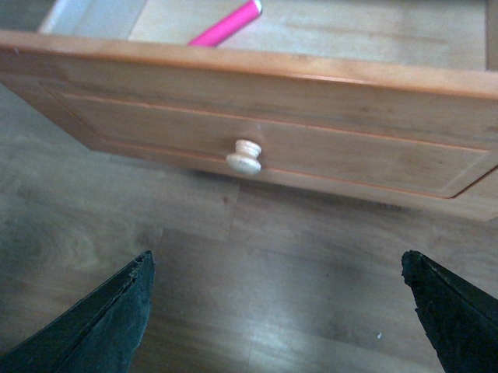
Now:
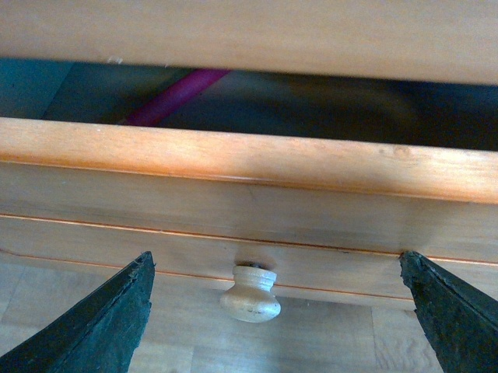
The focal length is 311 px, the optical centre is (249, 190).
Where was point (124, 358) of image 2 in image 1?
on the gripper
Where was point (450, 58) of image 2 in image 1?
out of view
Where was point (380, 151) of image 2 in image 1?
moved
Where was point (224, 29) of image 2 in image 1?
out of view
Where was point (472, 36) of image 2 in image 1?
out of view
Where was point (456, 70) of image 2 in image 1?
out of view
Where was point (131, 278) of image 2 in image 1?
on the gripper
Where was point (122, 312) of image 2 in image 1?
on the gripper
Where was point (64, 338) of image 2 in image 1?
on the gripper
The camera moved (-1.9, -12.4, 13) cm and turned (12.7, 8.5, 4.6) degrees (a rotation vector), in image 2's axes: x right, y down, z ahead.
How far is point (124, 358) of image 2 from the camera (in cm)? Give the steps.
In image 1: it moves with the camera, so can't triangulate
Depth ≈ 8.1 cm
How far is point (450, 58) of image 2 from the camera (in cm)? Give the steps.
In image 1: out of view, so can't triangulate
Depth ≈ 6.7 cm
